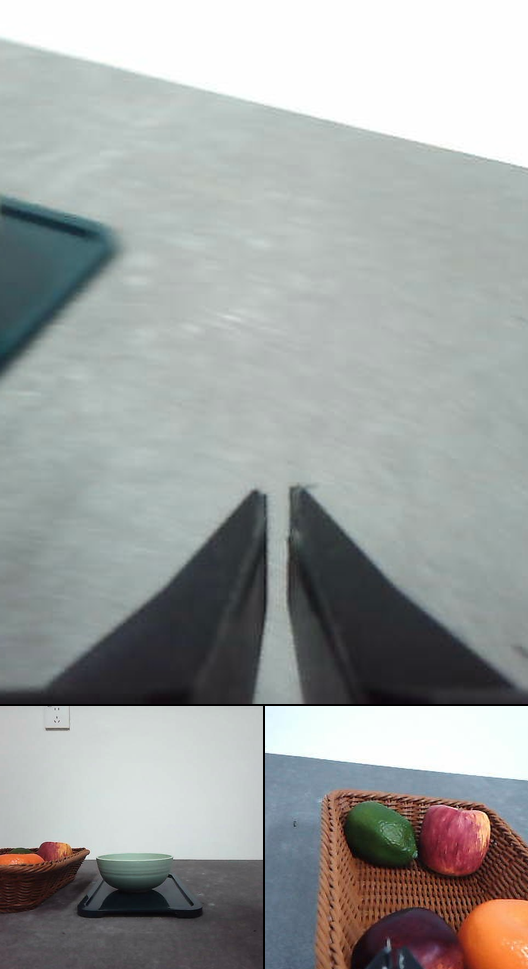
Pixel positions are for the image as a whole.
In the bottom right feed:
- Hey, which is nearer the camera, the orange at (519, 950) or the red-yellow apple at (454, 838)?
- The orange.
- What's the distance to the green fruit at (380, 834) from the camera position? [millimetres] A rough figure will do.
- 347 millimeters.
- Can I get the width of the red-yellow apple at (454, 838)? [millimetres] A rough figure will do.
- 69 millimeters.
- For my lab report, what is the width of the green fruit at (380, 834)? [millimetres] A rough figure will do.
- 79 millimeters.
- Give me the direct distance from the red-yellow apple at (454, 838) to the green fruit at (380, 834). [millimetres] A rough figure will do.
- 71 millimeters.
